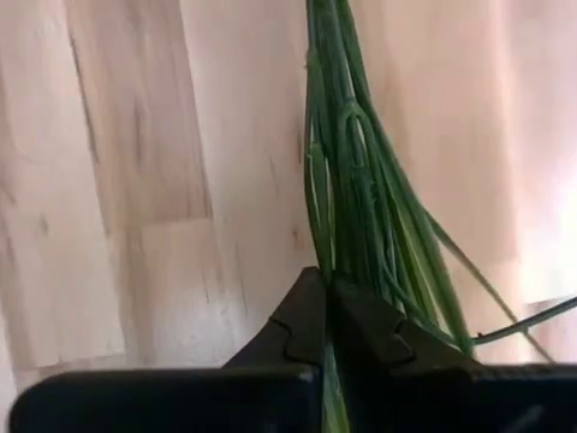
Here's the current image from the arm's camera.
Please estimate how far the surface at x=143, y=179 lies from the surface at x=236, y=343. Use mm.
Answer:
Close to 78 millimetres.
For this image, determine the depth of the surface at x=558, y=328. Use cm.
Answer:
About 17.9 centimetres from the camera.
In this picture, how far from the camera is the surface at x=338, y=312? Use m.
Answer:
Approximately 0.085 metres.
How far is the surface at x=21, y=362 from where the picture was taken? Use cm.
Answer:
I'd say 15.6 centimetres.
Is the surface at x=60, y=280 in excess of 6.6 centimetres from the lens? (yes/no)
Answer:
yes
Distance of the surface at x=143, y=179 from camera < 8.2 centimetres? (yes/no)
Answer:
no
